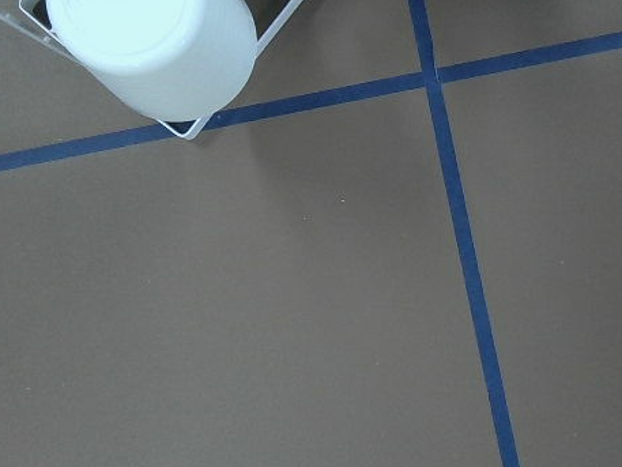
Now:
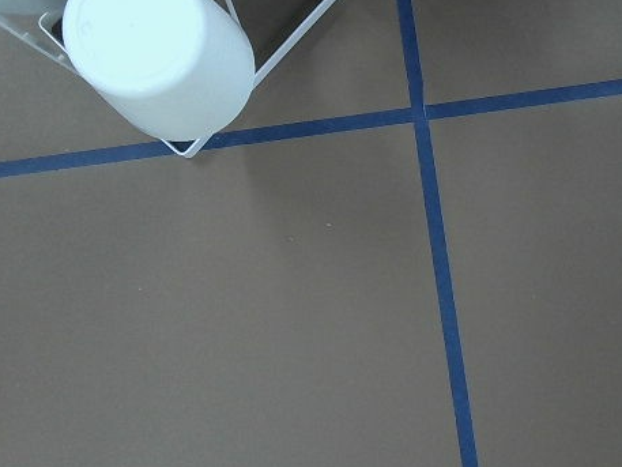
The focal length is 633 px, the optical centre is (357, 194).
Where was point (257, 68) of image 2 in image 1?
[258, 37]
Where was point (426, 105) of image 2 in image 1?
[438, 68]
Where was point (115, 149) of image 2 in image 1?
[110, 135]
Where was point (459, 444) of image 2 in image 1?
[493, 420]
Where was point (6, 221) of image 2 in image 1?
[1, 218]
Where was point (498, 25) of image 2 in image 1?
out of view
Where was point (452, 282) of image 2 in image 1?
[476, 253]
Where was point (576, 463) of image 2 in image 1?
[615, 431]
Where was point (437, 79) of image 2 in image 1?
[448, 39]
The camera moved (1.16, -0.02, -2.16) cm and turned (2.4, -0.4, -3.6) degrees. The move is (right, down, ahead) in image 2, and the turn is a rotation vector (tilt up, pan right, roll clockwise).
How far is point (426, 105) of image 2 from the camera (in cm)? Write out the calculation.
Same point in image 1: (438, 68)
Lens distortion: small
Corrected for the turn = (438, 68) rotated by (-2.4, 0.4, 3.6) degrees = (449, 101)
Disparity in x = 449 - 426 = 23 px
Pixels from centre = 449 - 357 = 92 px
Depth = (focal length * move right - pixels from centre * move ahead) / disparity = (633 * 1.16 - 92 * (-2.16)) / 23 = (734.28 - (-198.72)) / 23 = 933 / 23 = 40.6 cm
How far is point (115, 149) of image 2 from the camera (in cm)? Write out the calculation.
Same point in image 1: (110, 135)
Lens distortion: small
Corrected for the turn = (110, 135) rotated by (-2.4, 0.4, 3.6) degrees = (119, 147)
Disparity in x = 119 - 115 = 4 px, too small to triangulate
Depth by eye ≈ 41.2 cm
